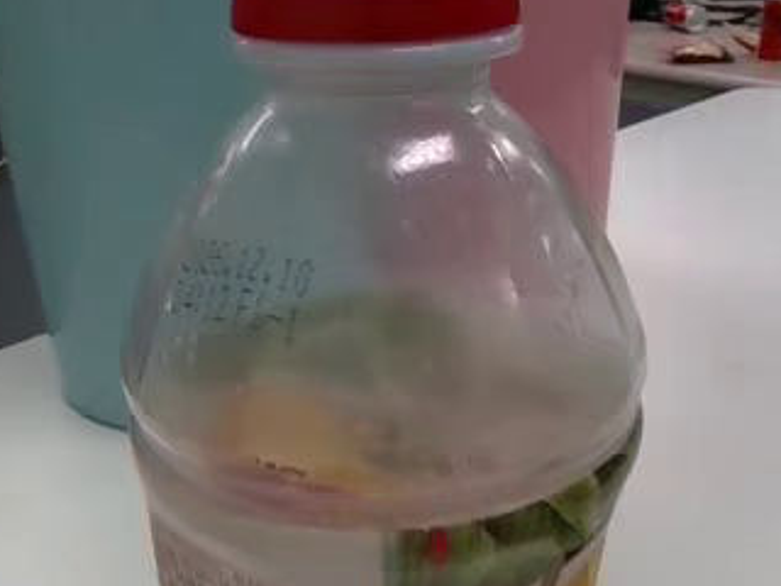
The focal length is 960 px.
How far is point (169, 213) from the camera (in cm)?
34.9
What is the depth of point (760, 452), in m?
0.38
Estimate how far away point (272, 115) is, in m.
0.10
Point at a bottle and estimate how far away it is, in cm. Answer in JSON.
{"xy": [386, 423], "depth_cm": 10.0}
